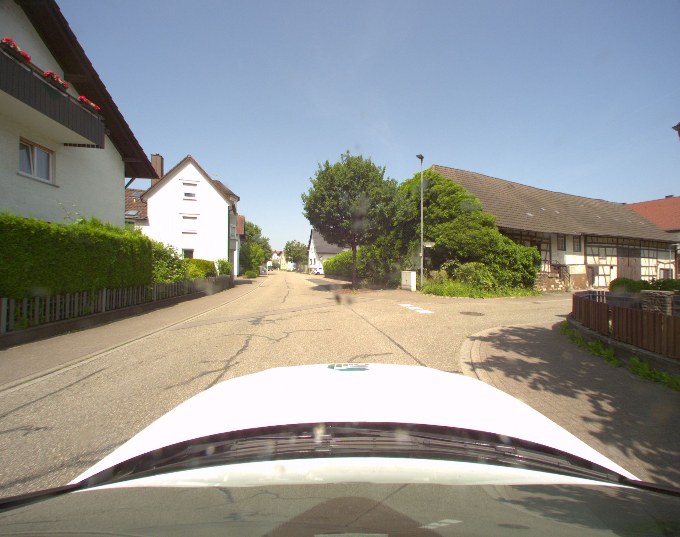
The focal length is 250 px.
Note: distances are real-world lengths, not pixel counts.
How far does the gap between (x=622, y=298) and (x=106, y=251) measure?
46.4 feet

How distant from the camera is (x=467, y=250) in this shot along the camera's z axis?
45.7 ft

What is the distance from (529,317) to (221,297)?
13276mm

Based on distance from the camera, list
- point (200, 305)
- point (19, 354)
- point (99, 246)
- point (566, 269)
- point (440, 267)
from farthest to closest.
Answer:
point (566, 269)
point (440, 267)
point (200, 305)
point (99, 246)
point (19, 354)

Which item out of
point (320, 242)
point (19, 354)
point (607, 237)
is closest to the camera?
point (19, 354)

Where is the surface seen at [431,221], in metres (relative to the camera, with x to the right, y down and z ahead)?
(5.60, -2.92, 16.43)

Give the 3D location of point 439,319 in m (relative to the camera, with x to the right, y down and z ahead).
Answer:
(2.75, 1.51, 7.39)

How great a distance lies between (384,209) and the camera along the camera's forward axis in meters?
12.9

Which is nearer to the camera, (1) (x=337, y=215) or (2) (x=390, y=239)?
(1) (x=337, y=215)

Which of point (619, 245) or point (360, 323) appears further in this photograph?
point (619, 245)

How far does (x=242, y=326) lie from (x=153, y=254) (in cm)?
524

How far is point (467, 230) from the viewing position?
553 inches

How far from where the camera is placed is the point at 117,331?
6.27 metres

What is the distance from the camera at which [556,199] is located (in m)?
23.2

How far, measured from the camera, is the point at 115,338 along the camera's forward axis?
5712 mm

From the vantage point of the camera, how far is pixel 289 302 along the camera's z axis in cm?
1110

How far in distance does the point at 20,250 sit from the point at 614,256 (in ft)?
111

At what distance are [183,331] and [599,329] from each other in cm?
862

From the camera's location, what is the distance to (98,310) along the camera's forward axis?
23.6 ft

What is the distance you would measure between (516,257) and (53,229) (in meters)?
18.6

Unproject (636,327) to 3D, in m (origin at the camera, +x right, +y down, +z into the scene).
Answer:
(4.02, 0.83, 3.52)

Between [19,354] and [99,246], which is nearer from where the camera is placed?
[19,354]

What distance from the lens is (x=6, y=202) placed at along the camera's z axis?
27.1 ft
